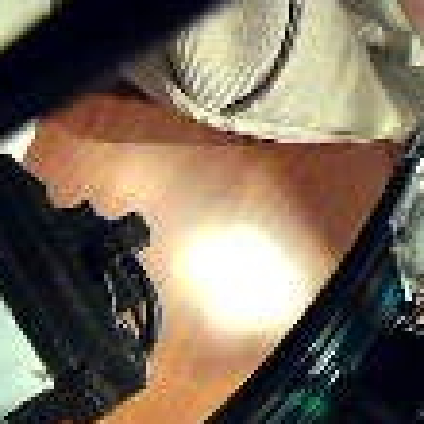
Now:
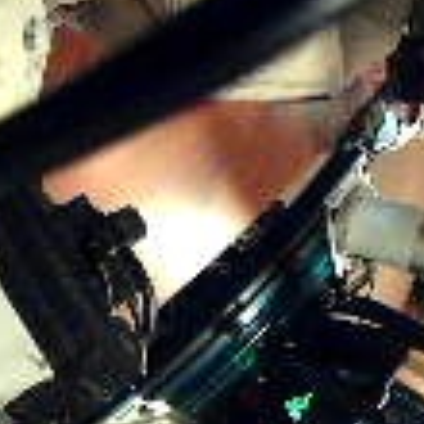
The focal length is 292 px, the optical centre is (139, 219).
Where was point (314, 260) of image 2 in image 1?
[383, 289]
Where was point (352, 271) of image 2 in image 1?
[421, 293]
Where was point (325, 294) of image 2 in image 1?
[395, 324]
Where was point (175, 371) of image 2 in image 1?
out of view
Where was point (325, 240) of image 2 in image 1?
[393, 266]
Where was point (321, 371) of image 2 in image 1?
[395, 408]
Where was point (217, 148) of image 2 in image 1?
[291, 192]
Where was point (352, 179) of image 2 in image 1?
[413, 193]
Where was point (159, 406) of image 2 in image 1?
out of view
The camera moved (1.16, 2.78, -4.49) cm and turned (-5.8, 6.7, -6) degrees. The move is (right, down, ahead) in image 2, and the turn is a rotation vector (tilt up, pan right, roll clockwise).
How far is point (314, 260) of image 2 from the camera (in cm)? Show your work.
In image 1: (383, 289)
Lens distortion: too large to triangulate
Depth ≈ 38.5 cm
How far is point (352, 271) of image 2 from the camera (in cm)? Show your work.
In image 1: (421, 293)
Lens distortion: too large to triangulate
Depth ≈ 42.3 cm
